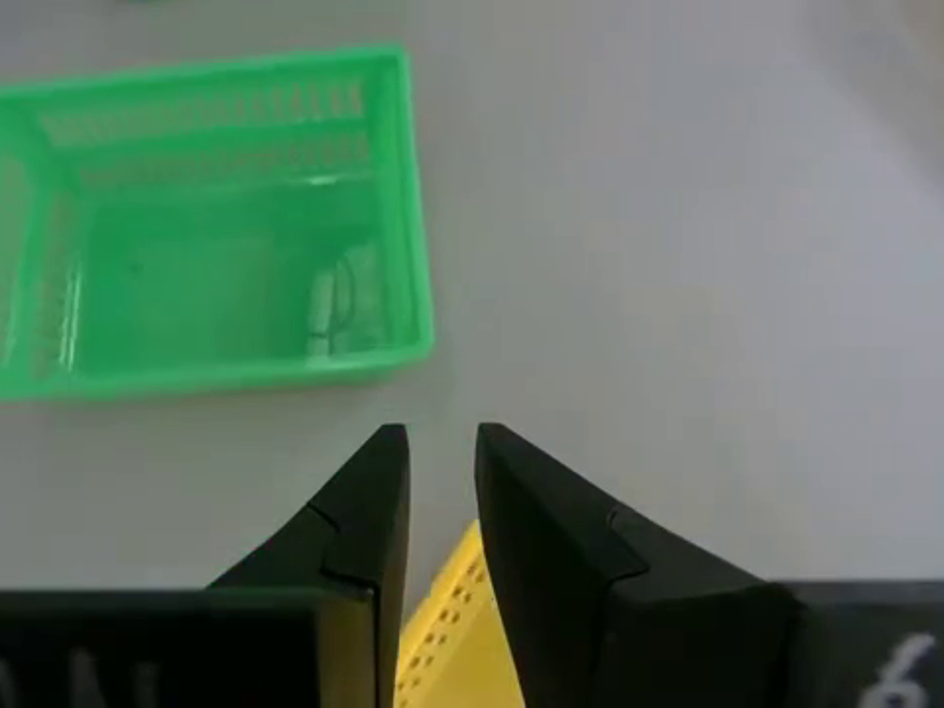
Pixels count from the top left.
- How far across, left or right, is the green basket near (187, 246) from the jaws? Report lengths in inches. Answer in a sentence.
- I'd say 3.7 inches left.
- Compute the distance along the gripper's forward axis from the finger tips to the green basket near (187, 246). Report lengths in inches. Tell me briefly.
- Approximately 6.3 inches.
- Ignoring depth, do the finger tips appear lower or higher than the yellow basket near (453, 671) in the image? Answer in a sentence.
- In the image, the finger tips appear higher than the yellow basket near (453, 671).
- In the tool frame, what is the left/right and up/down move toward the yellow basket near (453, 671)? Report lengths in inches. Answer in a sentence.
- You'd move 0.3 inches right and 4.5 inches down.
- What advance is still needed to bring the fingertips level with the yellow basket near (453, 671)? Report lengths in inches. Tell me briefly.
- Approximately 2.4 inches.
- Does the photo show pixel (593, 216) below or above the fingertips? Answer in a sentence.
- Pixel (593, 216) appears above the fingertips in the photo.
